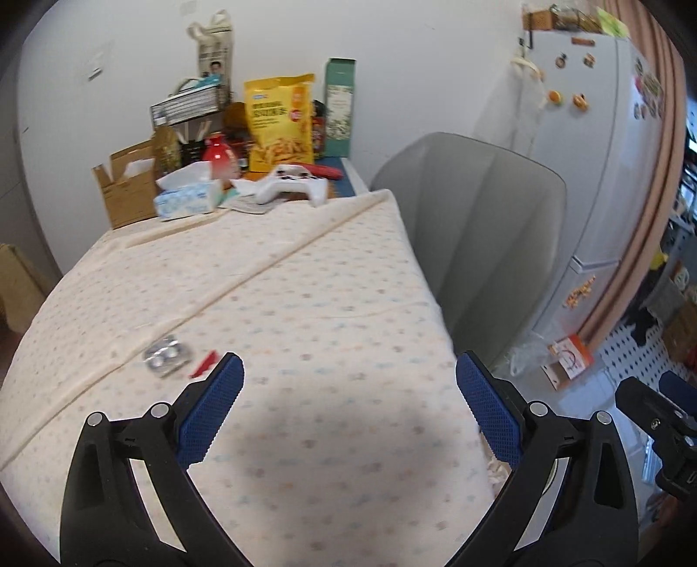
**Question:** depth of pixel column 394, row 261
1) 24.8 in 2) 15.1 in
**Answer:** 2)

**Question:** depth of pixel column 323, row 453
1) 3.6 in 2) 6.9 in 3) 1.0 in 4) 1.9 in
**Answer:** 2)

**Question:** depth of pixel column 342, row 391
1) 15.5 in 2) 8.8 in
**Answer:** 2)

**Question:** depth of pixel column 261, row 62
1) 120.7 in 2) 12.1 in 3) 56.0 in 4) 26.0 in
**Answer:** 4)

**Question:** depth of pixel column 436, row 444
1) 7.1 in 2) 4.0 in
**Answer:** 1)

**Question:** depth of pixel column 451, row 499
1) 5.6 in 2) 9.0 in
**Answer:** 1)

